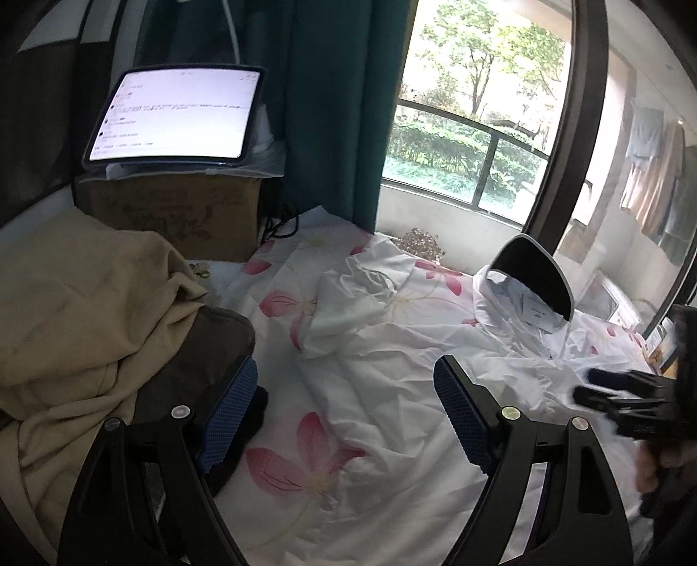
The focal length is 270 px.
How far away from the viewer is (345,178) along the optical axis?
1.261ft

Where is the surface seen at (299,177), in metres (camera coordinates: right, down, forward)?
(-0.075, -0.173, 0.406)

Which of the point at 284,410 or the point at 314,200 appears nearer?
the point at 284,410

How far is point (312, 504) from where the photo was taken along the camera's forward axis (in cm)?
14.4

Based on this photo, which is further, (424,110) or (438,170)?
(438,170)

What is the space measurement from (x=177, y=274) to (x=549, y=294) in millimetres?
546

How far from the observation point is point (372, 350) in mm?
276

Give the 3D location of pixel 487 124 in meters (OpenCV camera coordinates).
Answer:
(0.985, -1.114, 1.428)

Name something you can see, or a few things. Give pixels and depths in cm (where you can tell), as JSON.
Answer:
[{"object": "black-brimmed hood", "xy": [536, 279], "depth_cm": 40.1}, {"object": "dark brown garment", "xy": [205, 348], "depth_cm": 17.4}, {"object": "white sheet", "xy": [305, 470], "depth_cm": 16.6}, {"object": "beige cloth", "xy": [79, 314]}, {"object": "brown cardboard box", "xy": [174, 213], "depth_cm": 28.5}]

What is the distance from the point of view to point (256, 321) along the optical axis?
0.889 feet

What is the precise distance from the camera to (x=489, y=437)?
62 millimetres

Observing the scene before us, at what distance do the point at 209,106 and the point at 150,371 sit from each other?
327 millimetres

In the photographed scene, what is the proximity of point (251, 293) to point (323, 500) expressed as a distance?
0.727 ft

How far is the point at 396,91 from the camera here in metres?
0.28

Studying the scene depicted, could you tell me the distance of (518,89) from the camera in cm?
123.4

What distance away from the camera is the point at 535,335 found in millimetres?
342

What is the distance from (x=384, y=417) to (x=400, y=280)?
0.729 ft

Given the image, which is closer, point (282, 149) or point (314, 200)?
point (282, 149)
